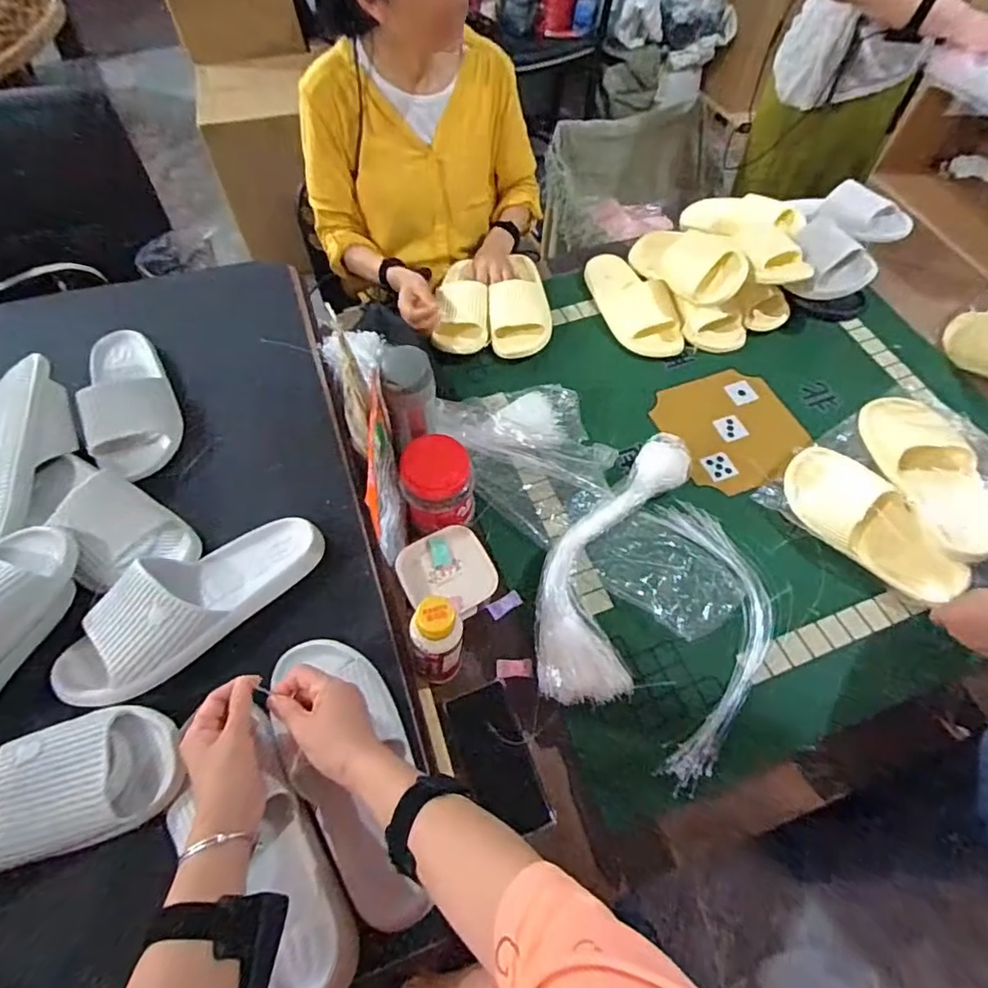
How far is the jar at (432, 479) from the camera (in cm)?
74.9
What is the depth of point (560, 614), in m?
0.71
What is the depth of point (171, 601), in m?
0.56
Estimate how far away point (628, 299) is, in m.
0.98
